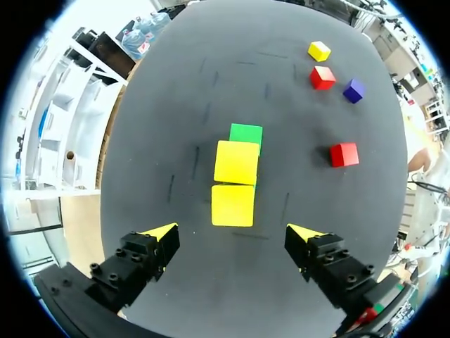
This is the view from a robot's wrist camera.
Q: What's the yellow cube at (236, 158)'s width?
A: About 3.0 centimeters
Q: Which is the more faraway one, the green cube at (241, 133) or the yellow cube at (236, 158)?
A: The green cube
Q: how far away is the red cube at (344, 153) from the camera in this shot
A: About 15.1 centimeters
